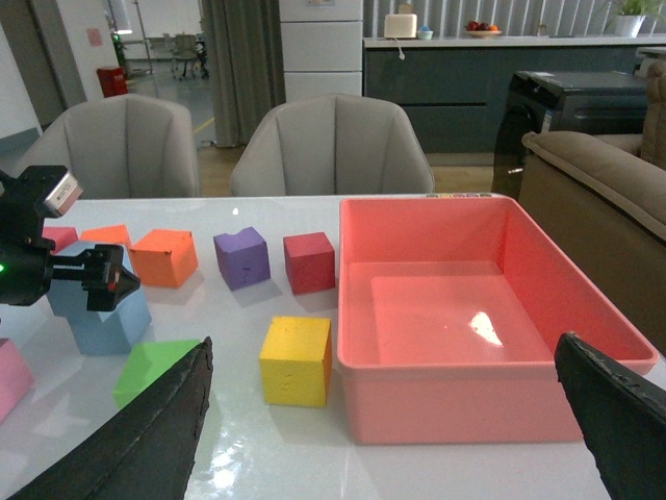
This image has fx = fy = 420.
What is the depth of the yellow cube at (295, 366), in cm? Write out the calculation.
Actual size ≈ 8.6 cm
Endpoints: (295, 317), (295, 405)
Apparent size = 405 − 317 = 88 px
Depth = focal length × actual size ÷ apparent size = 420 × 8.6 ÷ 88 = 41.0 cm
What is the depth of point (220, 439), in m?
0.383
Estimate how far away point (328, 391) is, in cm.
41.9
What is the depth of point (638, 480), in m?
0.076
